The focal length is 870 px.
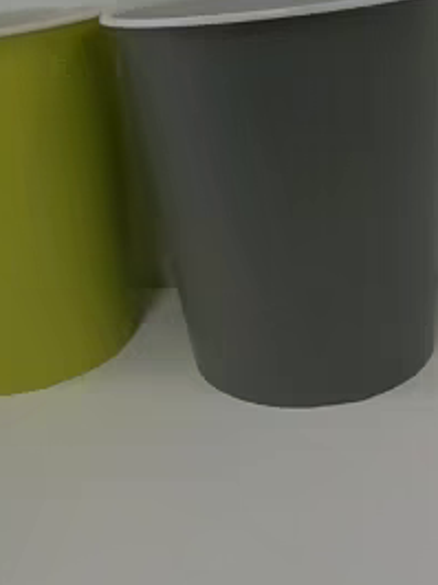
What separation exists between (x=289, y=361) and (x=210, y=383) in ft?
0.234

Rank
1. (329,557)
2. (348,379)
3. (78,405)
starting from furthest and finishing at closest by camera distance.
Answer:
(78,405)
(348,379)
(329,557)

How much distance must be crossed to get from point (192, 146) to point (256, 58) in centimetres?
6.3

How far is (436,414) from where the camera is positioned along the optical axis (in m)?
0.484

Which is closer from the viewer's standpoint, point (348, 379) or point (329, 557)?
point (329, 557)

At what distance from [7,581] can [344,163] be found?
0.257 metres

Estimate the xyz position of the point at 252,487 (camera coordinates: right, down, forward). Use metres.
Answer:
(0.017, 0.098, 0.448)

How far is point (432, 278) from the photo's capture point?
519 mm

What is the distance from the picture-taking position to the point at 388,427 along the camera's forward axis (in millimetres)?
480

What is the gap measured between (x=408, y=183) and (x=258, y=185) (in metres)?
0.084

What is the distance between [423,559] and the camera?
38.4 centimetres

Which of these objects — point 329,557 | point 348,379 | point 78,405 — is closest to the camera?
point 329,557

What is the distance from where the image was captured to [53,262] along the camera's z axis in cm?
53.9

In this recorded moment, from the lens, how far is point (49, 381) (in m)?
0.573

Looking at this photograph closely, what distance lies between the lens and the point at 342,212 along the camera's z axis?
0.453m

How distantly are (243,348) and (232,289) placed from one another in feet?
0.131

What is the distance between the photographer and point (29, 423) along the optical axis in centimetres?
53.3

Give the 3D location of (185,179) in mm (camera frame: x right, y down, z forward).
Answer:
(-17, -62, 465)

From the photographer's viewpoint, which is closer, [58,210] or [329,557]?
[329,557]

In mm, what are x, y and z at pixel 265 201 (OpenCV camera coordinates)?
(24, -48, 450)

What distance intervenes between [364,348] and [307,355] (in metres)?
0.033

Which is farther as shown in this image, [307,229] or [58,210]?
[58,210]

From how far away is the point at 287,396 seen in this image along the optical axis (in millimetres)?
510
